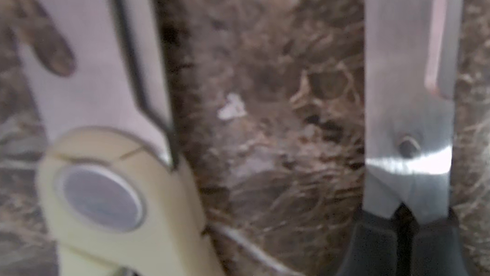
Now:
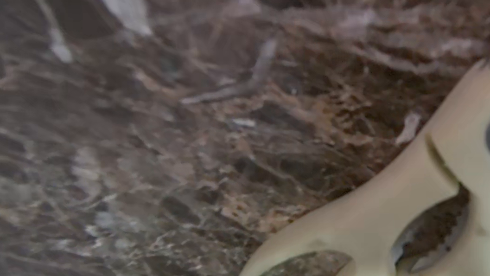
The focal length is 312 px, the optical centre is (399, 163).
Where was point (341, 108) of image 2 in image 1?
[23, 213]
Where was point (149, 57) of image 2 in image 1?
out of view
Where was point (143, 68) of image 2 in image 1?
out of view
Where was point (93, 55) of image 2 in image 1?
out of view
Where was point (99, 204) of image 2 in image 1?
out of view
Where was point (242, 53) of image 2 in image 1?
out of view
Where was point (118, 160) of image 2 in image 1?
out of view
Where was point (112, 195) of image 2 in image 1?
out of view
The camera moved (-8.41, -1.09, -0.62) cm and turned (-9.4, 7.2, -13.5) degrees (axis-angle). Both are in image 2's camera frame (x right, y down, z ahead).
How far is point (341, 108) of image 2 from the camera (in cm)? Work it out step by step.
In image 1: (23, 213)
Lens distortion: small
With the camera's turn undone = (23, 213) rotated by (9.4, -7.2, 13.5) degrees = (-92, 54)
Parallax in x = -92 - 341 = -433 px
Pixels from centre = -92 - 399 = -491 px
Depth = (focal length * move right - pixels from centre * move ahead) / parallax = (312 * (-8.41) - (-491) * (-0.62)) / (-433) = (-2623.92 - 304.42) / (-433) = -2928.34 / (-433) = 6.8 cm
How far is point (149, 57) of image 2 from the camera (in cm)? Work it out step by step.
In image 1: out of view, so can't triangulate
Depth by eye: about 6.2 cm
